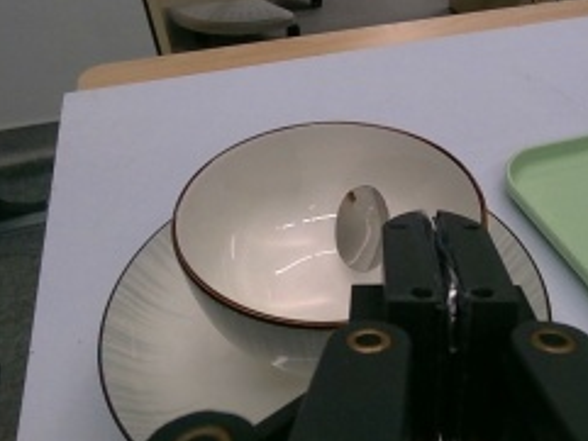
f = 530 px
Which of these is closer to the viewer: the spot at (89, 327) or the spot at (211, 210)? the spot at (211, 210)
camera to the bowl located at (284, 237) distance pls 9.4 inches
Say the depth of the spot at (545, 327). 2.8 inches
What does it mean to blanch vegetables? Boil briefly, then cool quickly
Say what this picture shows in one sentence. A black gripper holds a metal spoon over a cream bowl stacked on a plate on a light-coloured table.
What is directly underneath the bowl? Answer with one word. Plate
Now find how far the bowl located at (284, 237) is from the spot at (506, 59). 12.1 inches
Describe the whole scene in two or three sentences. A cream bowl with a dark brown rim sits on a matching plate on a pale table, and a black gripper is holding a spoon in the bowl. Part of a light green tray is visible at the right. Behind the table there is a wooden edge and part of what looks like a seat.
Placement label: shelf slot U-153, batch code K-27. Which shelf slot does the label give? Slot U-153
